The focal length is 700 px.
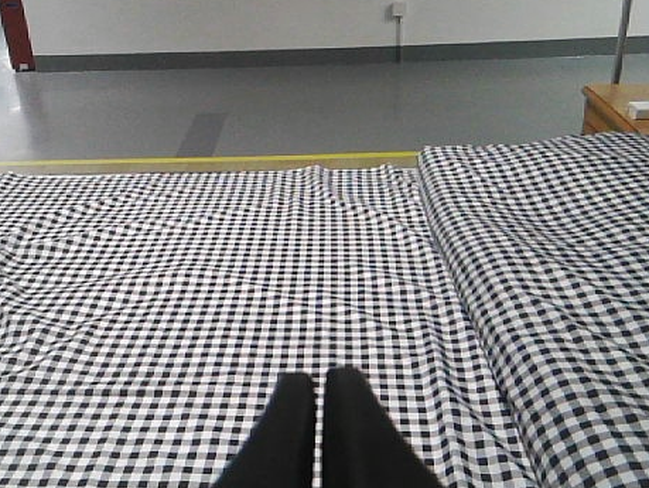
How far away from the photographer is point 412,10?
4572mm

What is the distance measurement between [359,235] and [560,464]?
61.6cm

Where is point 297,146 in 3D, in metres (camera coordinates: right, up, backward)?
(-0.120, 0.450, -3.216)

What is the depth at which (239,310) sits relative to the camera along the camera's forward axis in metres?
0.996

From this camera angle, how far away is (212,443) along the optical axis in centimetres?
75.3

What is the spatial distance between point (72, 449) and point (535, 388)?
0.498 metres

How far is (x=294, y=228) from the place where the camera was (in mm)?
1239

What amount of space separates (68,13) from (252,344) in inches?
171.17

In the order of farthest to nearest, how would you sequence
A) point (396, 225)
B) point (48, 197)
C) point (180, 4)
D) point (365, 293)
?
point (180, 4)
point (48, 197)
point (396, 225)
point (365, 293)

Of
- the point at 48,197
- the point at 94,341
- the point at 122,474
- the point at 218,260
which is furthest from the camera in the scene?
the point at 48,197

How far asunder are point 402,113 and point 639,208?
263.4 centimetres

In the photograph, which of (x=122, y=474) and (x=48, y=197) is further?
(x=48, y=197)

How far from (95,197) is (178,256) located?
1.190 feet

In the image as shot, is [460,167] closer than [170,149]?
Yes

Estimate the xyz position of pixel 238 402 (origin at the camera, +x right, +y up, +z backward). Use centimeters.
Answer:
(-10.0, -18.6, -81.2)

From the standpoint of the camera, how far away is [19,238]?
4.087 feet

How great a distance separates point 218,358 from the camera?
2.931 ft

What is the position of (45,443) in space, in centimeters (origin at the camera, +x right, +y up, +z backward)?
(-30.5, -21.9, -76.6)

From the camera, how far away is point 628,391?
69.0cm

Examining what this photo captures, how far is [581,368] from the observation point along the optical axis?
0.725 m

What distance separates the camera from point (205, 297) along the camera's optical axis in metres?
1.033

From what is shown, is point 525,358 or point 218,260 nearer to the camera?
point 525,358

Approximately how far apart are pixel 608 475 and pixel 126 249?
84.9 cm
